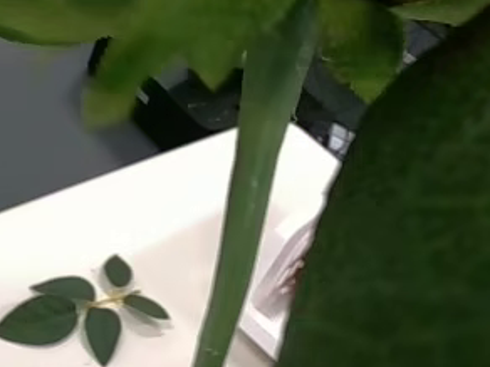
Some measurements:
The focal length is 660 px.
est. length of the broad green leaf located at (42, 319) (cm) = 6.2
object width the broad green leaf located at (42, 319) (cm) = 3.9
the broad green leaf located at (42, 319) distance from lens (cm) = 55.6
